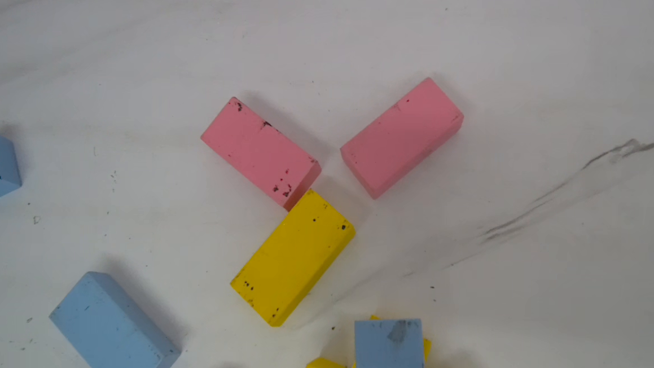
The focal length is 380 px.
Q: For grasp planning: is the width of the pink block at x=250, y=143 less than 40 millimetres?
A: Yes.
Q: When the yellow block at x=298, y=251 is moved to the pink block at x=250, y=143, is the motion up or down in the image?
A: Up.
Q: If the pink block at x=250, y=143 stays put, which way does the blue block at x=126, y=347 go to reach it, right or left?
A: Right.
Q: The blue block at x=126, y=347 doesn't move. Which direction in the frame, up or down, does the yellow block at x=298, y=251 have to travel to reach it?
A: Down.
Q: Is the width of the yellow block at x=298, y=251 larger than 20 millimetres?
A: Yes.
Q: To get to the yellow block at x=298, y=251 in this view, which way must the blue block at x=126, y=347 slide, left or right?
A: Right.
